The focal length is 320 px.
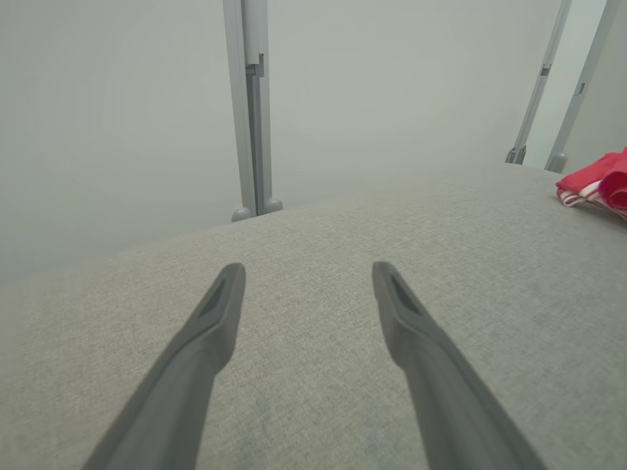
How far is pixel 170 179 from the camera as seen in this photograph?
0.534m

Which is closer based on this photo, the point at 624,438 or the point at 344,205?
the point at 624,438

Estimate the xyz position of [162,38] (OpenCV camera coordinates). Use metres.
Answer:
(-0.214, -0.279, 0.452)

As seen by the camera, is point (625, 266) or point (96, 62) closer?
point (625, 266)

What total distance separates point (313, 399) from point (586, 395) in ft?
0.450

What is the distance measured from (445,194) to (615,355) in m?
0.247

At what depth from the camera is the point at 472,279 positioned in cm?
22.9

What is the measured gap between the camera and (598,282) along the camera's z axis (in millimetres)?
236

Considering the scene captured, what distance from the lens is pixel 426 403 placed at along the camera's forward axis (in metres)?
0.066

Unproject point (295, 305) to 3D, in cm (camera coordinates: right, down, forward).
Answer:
(-1.1, 4.5, 20.0)

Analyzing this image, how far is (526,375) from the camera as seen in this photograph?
0.159 meters

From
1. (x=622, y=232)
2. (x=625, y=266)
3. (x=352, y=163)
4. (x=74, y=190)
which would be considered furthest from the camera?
(x=352, y=163)

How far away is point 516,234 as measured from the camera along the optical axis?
0.977ft

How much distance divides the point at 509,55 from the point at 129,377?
1.158m

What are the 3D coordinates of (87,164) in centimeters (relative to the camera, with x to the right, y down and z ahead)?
(-32.6, -10.1, 45.6)

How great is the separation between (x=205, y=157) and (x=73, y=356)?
441 millimetres

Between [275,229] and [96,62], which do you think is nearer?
[275,229]

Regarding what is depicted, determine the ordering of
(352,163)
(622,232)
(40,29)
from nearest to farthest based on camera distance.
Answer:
(622,232)
(40,29)
(352,163)

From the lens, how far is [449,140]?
36.52 inches

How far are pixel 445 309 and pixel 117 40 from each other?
512mm

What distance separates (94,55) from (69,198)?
0.655 ft

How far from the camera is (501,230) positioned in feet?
0.998

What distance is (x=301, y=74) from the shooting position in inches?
23.56
